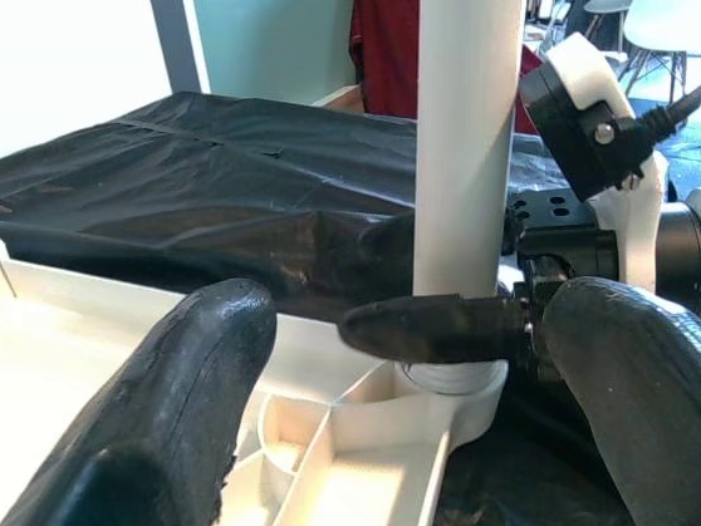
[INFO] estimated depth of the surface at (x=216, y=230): 343 mm
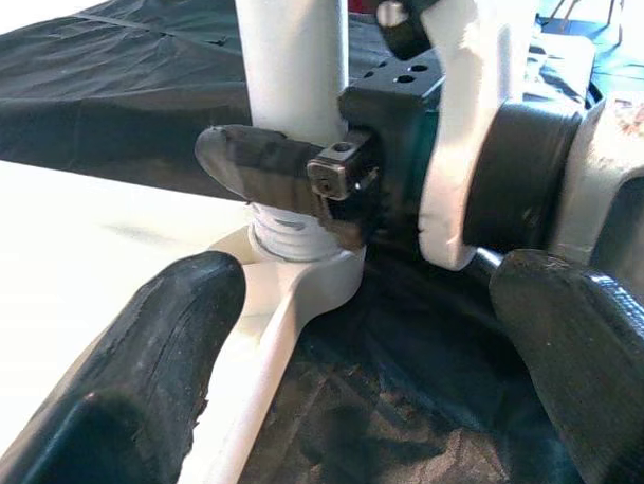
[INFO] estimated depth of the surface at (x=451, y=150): 98 mm
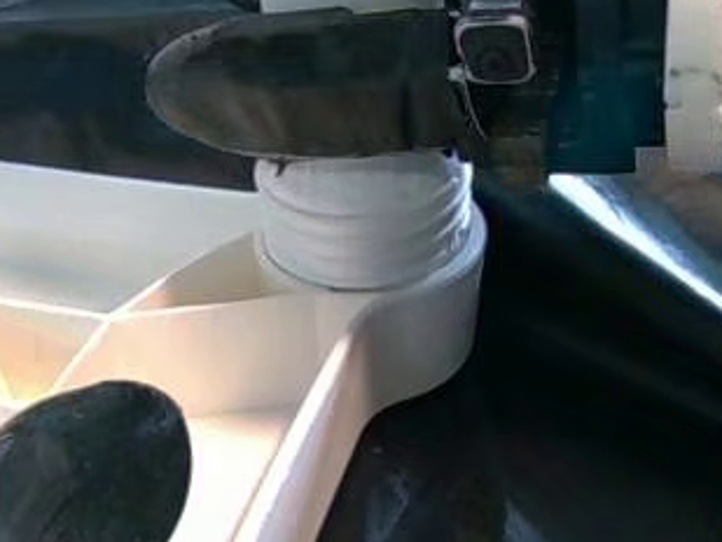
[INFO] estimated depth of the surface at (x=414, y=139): 162 mm
